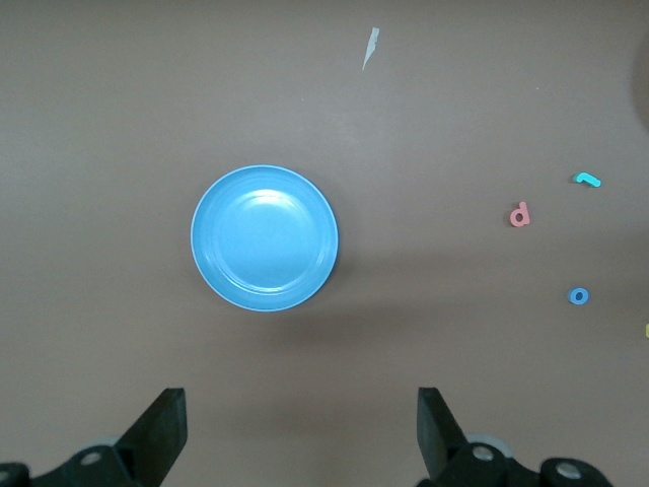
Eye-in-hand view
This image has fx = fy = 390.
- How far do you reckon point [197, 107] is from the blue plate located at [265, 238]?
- 19.8 centimeters.
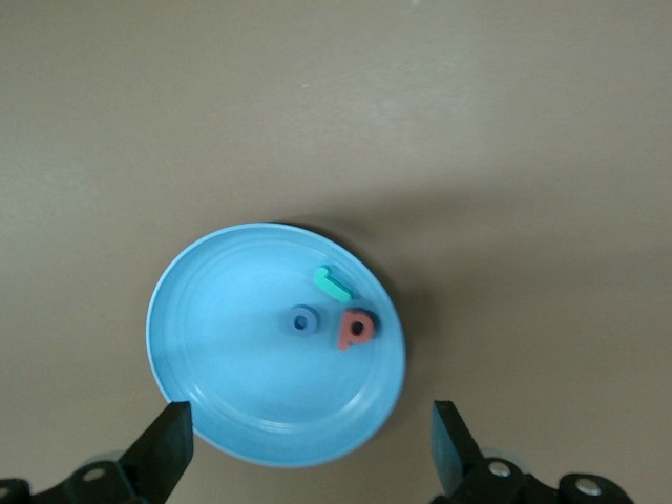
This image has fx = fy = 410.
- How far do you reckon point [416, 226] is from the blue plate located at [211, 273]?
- 15.7 centimeters.
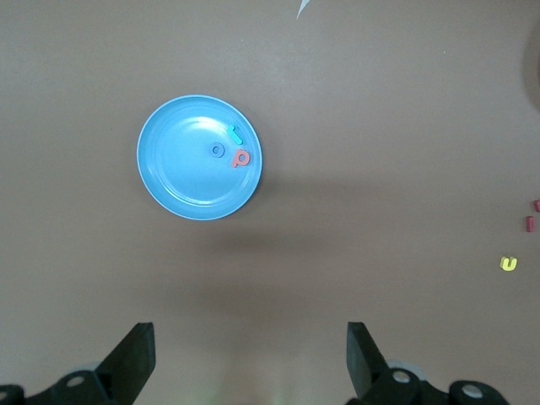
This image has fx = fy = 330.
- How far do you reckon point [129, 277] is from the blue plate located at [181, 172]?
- 22.4 centimeters.
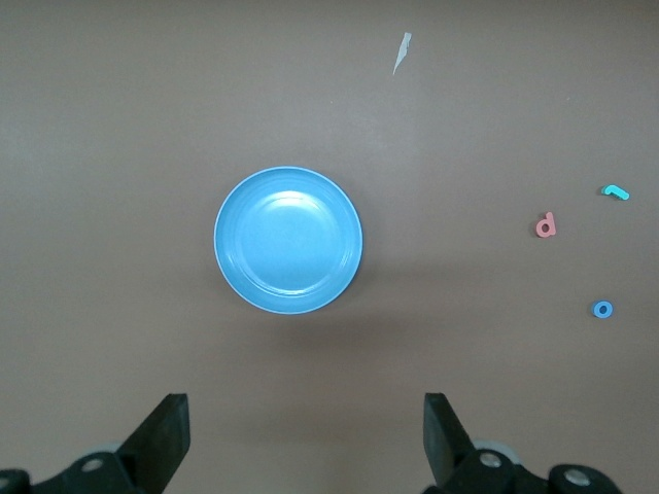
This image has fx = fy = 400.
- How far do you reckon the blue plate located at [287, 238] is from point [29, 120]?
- 38.6 centimeters.
